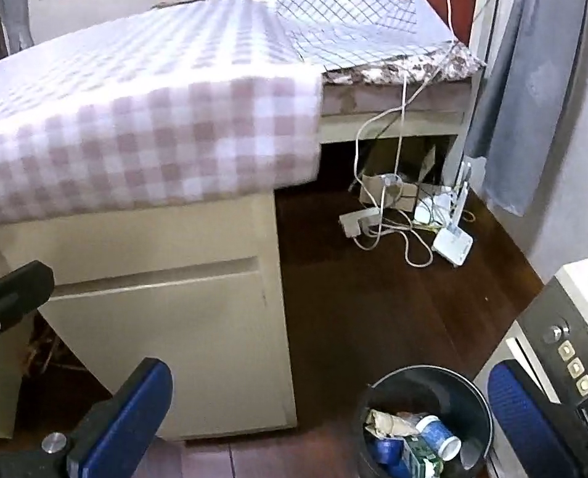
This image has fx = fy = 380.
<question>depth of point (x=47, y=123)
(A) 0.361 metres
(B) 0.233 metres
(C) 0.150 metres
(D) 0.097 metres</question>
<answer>(B) 0.233 metres</answer>
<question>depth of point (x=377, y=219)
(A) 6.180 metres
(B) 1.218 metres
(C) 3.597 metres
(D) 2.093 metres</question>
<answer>(B) 1.218 metres</answer>
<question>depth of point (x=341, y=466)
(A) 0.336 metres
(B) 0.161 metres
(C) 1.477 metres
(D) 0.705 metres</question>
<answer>(D) 0.705 metres</answer>
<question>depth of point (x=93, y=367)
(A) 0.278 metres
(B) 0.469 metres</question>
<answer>(B) 0.469 metres</answer>
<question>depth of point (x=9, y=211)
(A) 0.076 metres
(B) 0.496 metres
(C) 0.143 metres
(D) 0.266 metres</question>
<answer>(D) 0.266 metres</answer>
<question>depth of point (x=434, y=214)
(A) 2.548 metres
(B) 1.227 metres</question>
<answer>(B) 1.227 metres</answer>
